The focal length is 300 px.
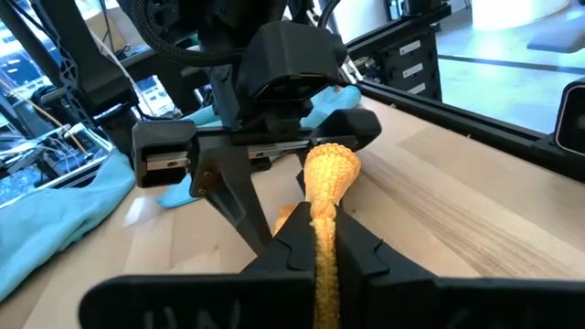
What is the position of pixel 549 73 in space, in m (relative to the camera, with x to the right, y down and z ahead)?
(1.510, -0.559, 1.737)

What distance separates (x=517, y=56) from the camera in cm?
206.8

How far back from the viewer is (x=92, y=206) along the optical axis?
0.374 metres

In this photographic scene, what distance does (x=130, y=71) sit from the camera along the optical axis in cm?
80.3

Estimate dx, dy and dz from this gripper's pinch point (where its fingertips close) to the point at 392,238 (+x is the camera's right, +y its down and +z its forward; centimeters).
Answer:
(5.5, 2.8, 8.7)

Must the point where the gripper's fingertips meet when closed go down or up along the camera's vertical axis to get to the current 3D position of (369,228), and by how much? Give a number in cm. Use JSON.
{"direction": "down", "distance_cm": 2.4}

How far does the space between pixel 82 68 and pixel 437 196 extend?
472 mm

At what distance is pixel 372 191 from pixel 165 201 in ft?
0.796

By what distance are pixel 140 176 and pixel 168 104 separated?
0.769 metres

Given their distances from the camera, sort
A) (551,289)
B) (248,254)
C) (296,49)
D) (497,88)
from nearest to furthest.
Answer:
(551,289) → (296,49) → (248,254) → (497,88)

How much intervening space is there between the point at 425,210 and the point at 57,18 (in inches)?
18.82

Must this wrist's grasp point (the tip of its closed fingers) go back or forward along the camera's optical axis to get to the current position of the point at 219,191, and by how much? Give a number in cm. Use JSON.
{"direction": "forward", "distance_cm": 9.6}

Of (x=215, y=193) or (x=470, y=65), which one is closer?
(x=215, y=193)

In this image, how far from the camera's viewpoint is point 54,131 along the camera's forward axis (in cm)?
204.2

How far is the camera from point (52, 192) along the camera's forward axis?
412 millimetres

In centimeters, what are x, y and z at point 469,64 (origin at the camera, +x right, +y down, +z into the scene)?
(133.3, -79.1, 224.6)

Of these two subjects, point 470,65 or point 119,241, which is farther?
point 470,65

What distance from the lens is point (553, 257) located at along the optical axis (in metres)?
0.151

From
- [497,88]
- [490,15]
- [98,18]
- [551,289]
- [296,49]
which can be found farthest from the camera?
[490,15]

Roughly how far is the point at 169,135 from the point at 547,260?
0.218m

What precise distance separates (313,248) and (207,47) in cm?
19.6

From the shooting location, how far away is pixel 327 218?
0.090m

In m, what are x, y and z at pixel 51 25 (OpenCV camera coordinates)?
(-0.307, -0.180, 0.370)

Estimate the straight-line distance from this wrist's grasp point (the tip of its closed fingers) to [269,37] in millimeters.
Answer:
98

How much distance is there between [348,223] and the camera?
0.281 ft

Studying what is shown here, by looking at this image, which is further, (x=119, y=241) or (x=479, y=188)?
(x=119, y=241)

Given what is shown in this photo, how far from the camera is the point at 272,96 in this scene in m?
0.178
